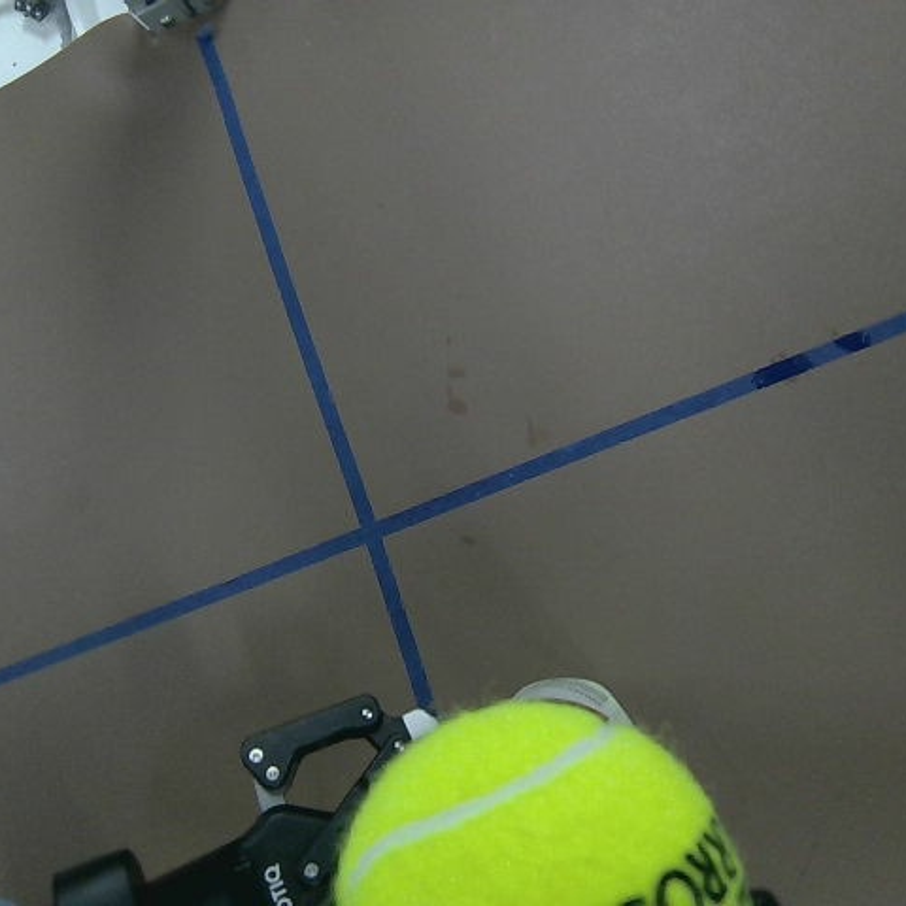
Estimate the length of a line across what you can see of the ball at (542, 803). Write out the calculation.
True span ~ 5.8 cm
Edge pixels: (363, 803), (710, 803)
Span in pixels = 710 - 363 = 347 px
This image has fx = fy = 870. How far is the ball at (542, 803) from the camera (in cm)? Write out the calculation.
Depth = focal length * true span / span in pixels = 870 * 5.8 / 347 = 14.5 cm
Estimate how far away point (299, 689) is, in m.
0.479
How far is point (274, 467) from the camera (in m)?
0.501
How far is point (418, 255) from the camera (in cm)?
49.8
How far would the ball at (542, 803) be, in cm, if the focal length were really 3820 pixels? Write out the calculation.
Depth = focal length * true span / span in pixels = 3820 * 5.8 / 347 = 63.9 cm
